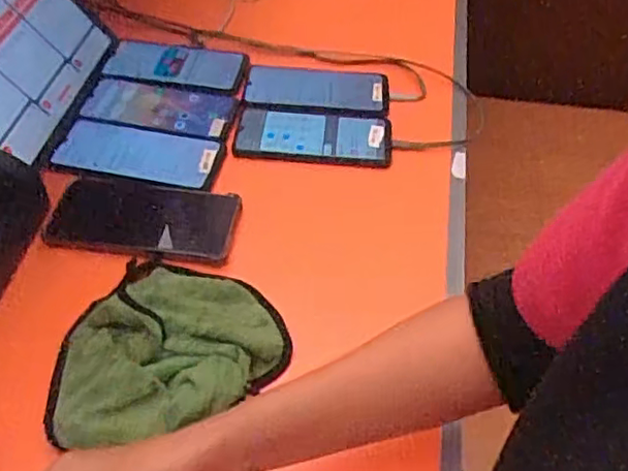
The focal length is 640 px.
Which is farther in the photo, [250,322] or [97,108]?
[97,108]

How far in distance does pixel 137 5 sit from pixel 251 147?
19.37 inches

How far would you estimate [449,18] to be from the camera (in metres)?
1.13

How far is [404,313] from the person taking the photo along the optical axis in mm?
679

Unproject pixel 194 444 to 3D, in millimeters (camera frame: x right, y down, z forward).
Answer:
(-68, 120, 375)

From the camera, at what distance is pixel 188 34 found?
788 millimetres

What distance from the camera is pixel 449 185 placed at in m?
0.67

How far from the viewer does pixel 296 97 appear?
779mm

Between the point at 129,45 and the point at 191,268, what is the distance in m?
0.36

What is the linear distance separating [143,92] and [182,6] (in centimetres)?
36.0

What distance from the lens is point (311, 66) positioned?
782 mm

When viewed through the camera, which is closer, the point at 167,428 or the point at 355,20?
the point at 167,428

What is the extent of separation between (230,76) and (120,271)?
30.5cm

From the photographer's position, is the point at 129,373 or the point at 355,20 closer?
the point at 129,373

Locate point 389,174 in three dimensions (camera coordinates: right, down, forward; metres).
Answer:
(0.080, -0.065, 0.672)

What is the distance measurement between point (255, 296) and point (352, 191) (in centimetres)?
17.7

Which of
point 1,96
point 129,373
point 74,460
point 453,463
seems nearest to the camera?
point 74,460

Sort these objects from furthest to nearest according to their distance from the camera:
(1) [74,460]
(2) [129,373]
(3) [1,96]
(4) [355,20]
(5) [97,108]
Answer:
(4) [355,20] > (5) [97,108] > (3) [1,96] > (2) [129,373] > (1) [74,460]

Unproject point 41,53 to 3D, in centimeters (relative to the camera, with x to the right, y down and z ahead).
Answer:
(-28.7, -19.3, 68.2)

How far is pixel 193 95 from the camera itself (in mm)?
742

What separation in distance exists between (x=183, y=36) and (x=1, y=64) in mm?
224

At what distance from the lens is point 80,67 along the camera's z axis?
71.7 cm

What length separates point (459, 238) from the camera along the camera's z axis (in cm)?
67.2
